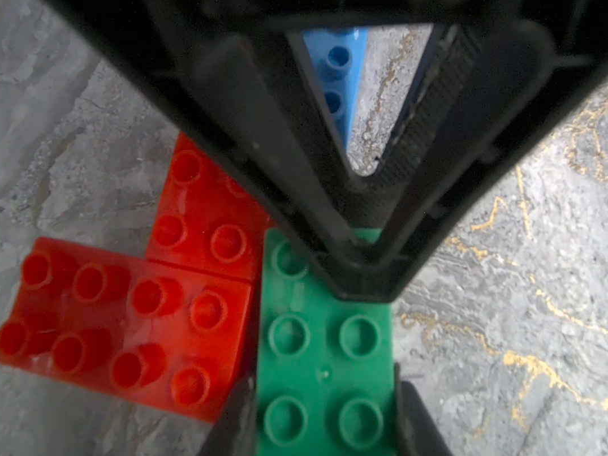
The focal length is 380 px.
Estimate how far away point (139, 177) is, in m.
0.145
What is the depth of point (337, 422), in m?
0.082
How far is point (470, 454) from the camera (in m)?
0.118
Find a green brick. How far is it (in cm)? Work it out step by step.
Pixel: (327, 454)
Edge pixels: (257, 387), (393, 387)
Size in the image = 393 - 257 = 136 px
Real size ≈ 3.0 cm
Distance = focal length × real size / size in the image = 380 × 3.0 / 136 = 8.4 cm
